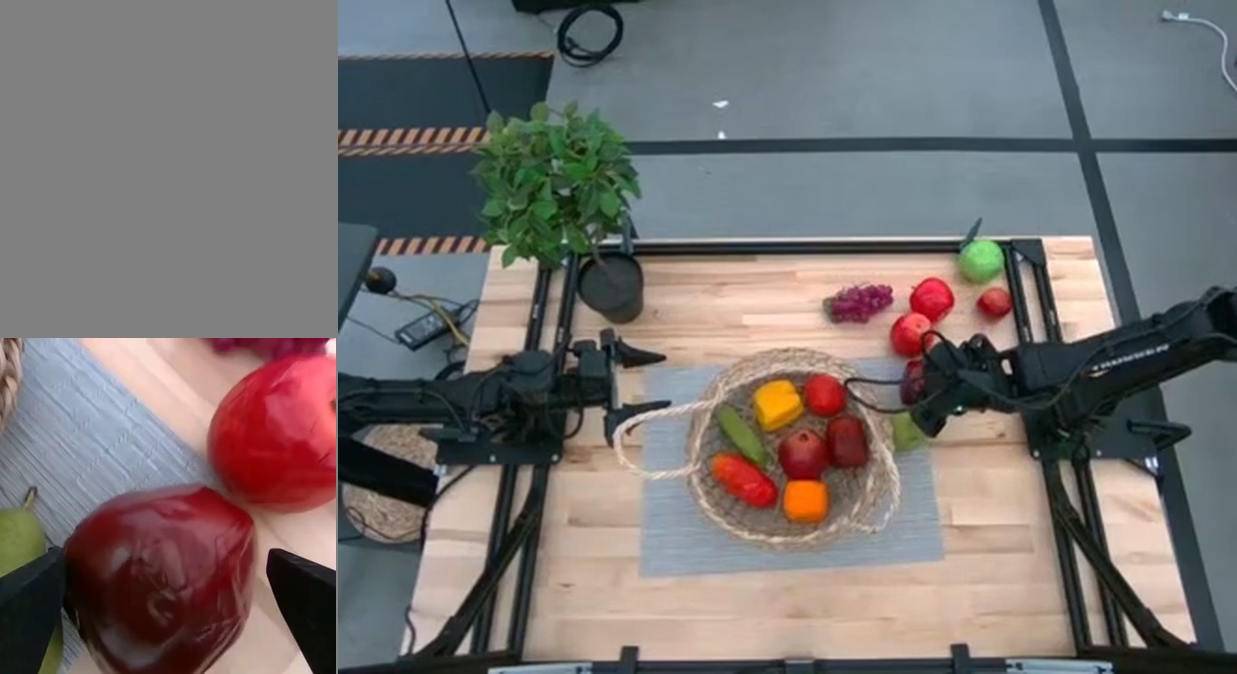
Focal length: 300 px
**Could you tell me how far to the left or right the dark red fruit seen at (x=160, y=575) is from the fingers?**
0.5 centimeters to the left

